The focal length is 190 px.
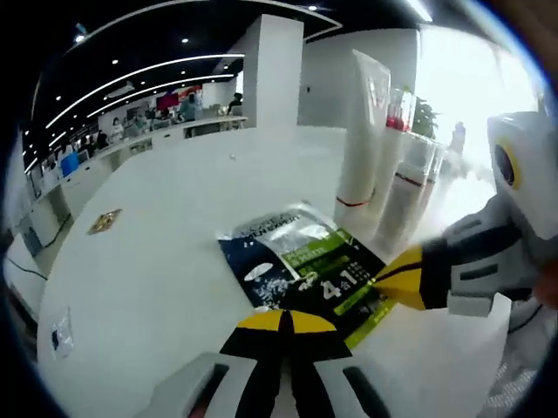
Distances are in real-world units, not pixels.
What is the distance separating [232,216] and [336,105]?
287.8cm

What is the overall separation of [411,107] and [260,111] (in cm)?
247.5

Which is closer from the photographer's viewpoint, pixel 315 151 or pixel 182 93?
pixel 315 151

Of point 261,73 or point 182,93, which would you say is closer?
point 261,73

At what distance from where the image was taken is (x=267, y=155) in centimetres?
43.5

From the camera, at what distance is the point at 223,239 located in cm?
18.2

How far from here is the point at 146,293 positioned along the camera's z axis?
12.2 cm

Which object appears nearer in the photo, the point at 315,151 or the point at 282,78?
the point at 315,151

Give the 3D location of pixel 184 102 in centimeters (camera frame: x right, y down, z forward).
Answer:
(-205.3, -247.3, 262.5)

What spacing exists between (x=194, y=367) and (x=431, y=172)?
0.722 feet

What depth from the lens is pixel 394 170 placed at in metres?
0.176

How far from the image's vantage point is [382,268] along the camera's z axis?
154mm

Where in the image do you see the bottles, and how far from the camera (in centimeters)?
(406, 186), 13.1 centimeters

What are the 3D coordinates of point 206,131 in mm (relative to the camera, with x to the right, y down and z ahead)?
(-1326, -1541, 2516)

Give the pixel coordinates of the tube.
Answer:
(359, 139)

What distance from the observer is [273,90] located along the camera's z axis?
1.993 metres

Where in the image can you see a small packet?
(105, 221)

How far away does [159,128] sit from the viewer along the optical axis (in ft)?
8.067

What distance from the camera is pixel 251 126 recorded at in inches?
90.36

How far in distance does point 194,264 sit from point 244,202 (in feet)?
0.385
